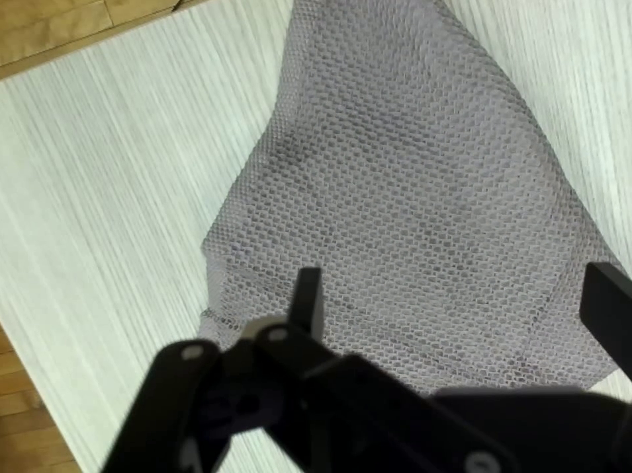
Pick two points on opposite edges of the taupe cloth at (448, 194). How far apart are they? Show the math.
True span ~ 23.0 cm
Edges: (229, 194), (575, 194)
Apparent span = 575 - 229 = 346 px
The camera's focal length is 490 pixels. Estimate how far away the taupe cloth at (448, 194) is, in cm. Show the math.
Distance from the camera = focal length * true span / apparent span = 490 * 23.0 / 346 = 32.6 cm
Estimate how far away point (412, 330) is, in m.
0.340
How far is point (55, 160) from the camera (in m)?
0.343
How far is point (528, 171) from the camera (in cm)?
30.9
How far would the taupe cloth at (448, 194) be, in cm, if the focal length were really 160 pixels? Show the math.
Distance from the camera = focal length * true span / apparent span = 160 * 23.0 / 346 = 10.6 cm
